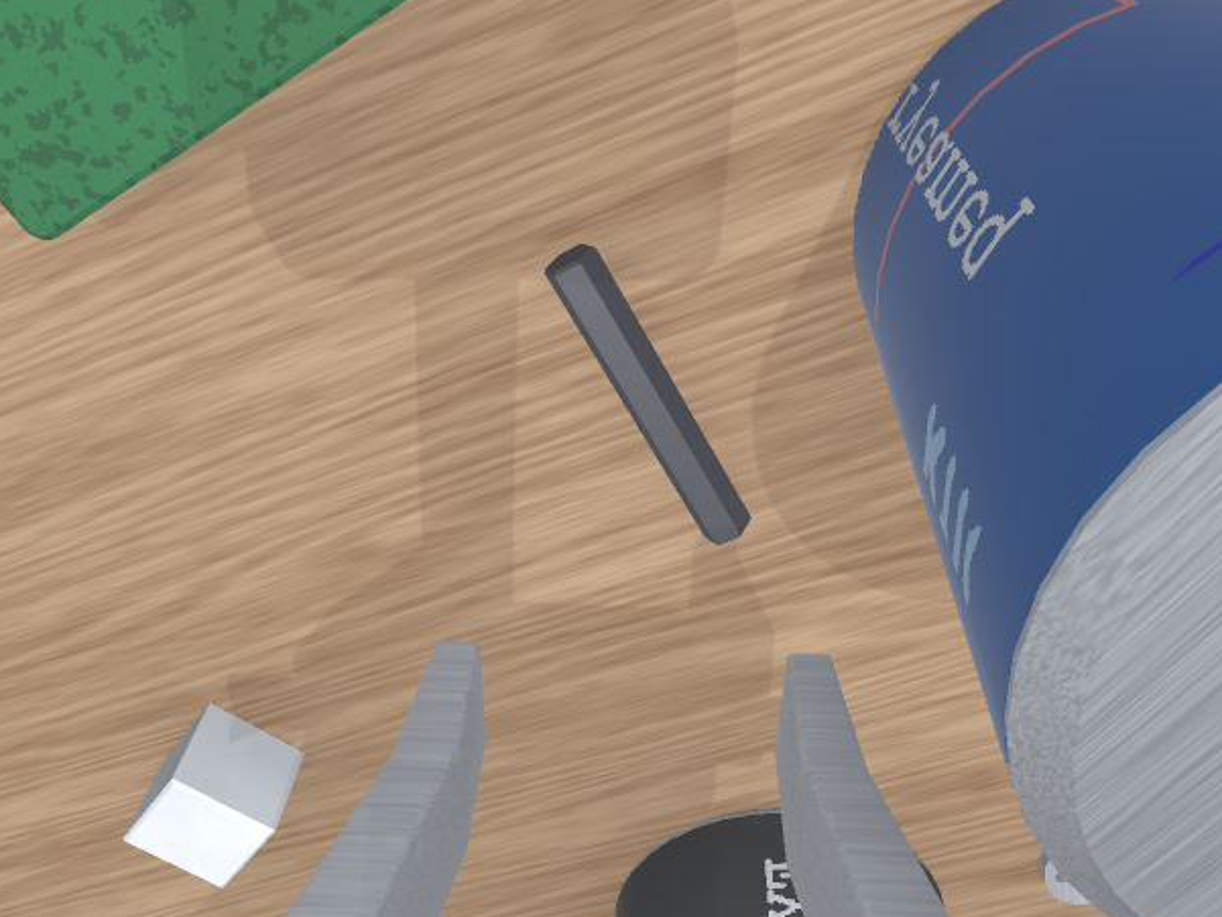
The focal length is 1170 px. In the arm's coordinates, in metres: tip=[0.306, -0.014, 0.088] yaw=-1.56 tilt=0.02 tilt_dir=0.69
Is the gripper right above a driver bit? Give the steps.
Driver bit: pixel (647, 391)
Spot straight below the gripper: (646, 445)
Offset right in the picture ≈ 0.000 m
Offset up in the picture ≈ 0.015 m
Picture right, in the arm's axes = (cos(yaw), sin(yaw)) = (cos(-1.56), sin(-1.56)) = (0.011, -1.000)
Picture up, in the arm's axes = (-sin(yaw), cos(yaw)) = (1.000, 0.011)
Move = offset right · picture right + offset up · picture up = 0.000 · (0.011, -1.000) + 0.015 · (1.000, 0.011) = (0.015, 0.000) m
Target = tip + move = (0.306, -0.014) + (0.015, 0.000) = (0.321, -0.014) m
Distance to move = √(0.015² + 0.000²) = 0.015 m
Lined up (within 0.02 m)? 0.015 < 0.02, so yes
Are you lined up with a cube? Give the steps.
Cube: pixel (216, 796)
Spot straight below the gripper: (646, 445)
Offset right in the picture ≈ -0.081 m
Offset up in the picture ≈ -0.070 m
Picture right, in the arm's axes = (cos(yaw), sin(yaw)) = (cos(-1.56), sin(-1.56)) = (0.011, -1.000)
Picture up, in the arm's axes = (-sin(yaw), cos(yaw)) = (1.000, 0.011)
Move = offset right · picture right + offset up · picture up = -0.081 · (0.011, -1.000) + (-0.070) · (1.000, 0.011) = (-0.071, 0.080) m
Target = tip + move = (0.306, -0.014) + (-0.071, 0.080) = (0.235, 0.066) m
Distance to move = √((-0.071)² + 0.080²) = 0.107 m
Lined up (within 0.02 m)? 0.107 ≥ 0.02, so no
